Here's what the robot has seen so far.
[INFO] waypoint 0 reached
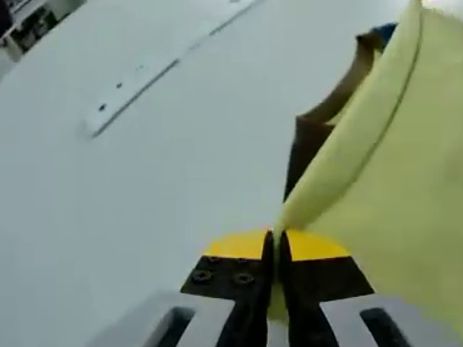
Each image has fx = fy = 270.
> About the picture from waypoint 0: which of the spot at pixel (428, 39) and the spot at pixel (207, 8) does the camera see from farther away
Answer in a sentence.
Looking at the spot at pixel (428, 39) and the spot at pixel (207, 8), the one further back is the spot at pixel (207, 8).
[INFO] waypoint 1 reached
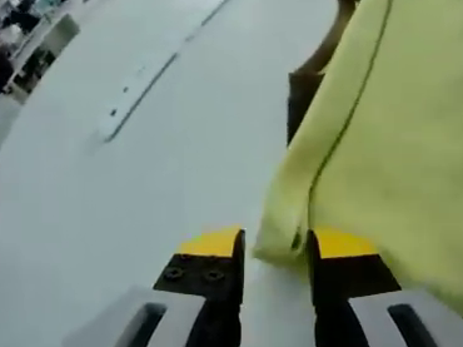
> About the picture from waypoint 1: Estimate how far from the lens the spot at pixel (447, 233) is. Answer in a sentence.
The estimated depth of the spot at pixel (447, 233) from the camera is 105 mm.
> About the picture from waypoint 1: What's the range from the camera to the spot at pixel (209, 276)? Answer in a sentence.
Along the camera's viewing axis, the spot at pixel (209, 276) is 86 mm out.
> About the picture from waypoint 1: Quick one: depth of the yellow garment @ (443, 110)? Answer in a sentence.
In camera coordinates, the yellow garment @ (443, 110) has a depth of 126 mm.
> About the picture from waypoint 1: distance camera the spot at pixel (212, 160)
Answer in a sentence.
In camera coordinates, the spot at pixel (212, 160) has a depth of 199 mm.
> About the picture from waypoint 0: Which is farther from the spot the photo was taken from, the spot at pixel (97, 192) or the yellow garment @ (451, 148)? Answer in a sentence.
Of the two, the spot at pixel (97, 192) and the yellow garment @ (451, 148), the farther is the spot at pixel (97, 192).
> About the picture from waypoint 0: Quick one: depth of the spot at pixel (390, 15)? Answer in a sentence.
Looking through the camera, the spot at pixel (390, 15) is about 226 mm away.
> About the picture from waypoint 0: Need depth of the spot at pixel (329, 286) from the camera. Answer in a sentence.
The z-distance from the camera to the spot at pixel (329, 286) is 74 mm.
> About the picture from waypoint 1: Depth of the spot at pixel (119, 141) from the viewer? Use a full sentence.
The distance between the camera and the spot at pixel (119, 141) comes out to 265 mm.
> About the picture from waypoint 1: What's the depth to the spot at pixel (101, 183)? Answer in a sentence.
The distance from the camera to the spot at pixel (101, 183) is 249 mm.
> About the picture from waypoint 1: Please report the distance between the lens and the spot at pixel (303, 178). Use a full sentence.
The distance between the camera and the spot at pixel (303, 178) comes out to 150 mm.
